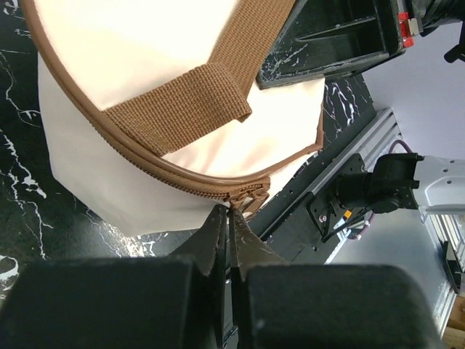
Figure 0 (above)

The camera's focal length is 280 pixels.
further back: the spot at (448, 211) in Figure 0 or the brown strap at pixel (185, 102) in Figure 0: the spot at (448, 211) in Figure 0
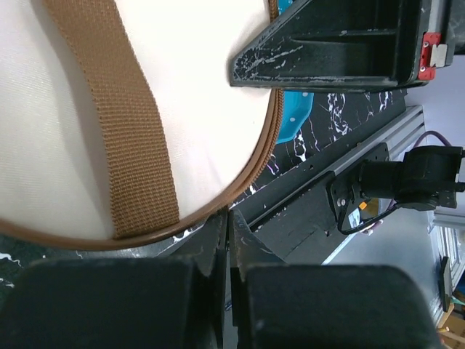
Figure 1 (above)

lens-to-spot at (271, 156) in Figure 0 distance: 14.4 centimeters
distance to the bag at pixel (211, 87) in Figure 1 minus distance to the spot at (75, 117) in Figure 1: 3.1 centimeters
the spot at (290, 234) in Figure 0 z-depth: 46.7 centimeters
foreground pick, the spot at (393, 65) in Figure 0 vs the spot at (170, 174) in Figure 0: the spot at (170, 174) in Figure 0
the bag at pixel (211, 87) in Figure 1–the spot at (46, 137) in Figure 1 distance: 7.0 centimeters
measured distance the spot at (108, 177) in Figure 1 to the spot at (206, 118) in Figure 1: 4.9 centimeters
